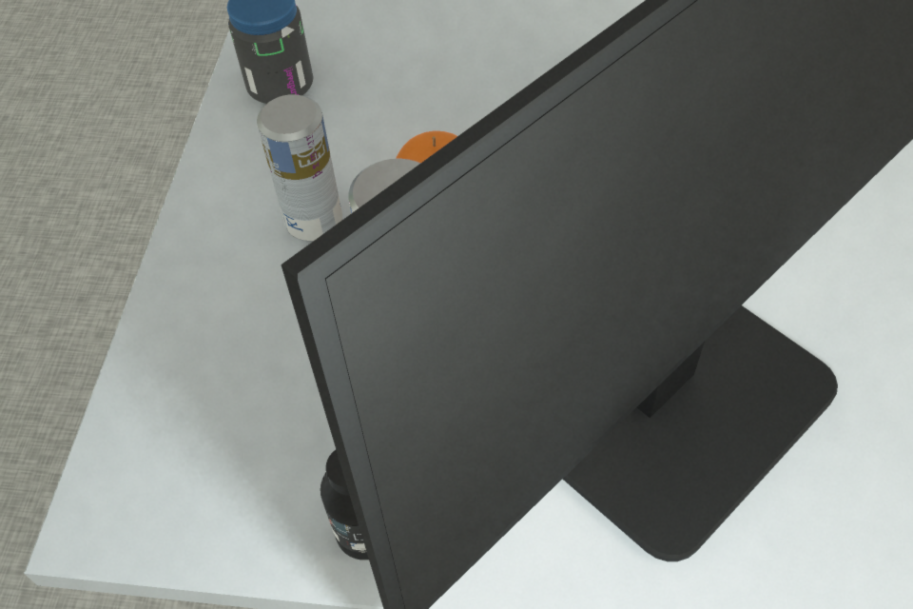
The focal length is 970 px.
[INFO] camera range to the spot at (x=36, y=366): 1.856 m
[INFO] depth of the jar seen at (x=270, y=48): 0.918 m
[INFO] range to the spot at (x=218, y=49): 2.367 m
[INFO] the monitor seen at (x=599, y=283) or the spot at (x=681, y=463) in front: the monitor seen at (x=599, y=283)
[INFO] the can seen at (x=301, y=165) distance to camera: 0.794 m
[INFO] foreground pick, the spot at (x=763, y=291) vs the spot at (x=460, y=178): the spot at (x=460, y=178)
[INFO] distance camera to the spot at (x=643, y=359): 0.604 m
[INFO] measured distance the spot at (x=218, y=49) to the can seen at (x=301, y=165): 1.713 m
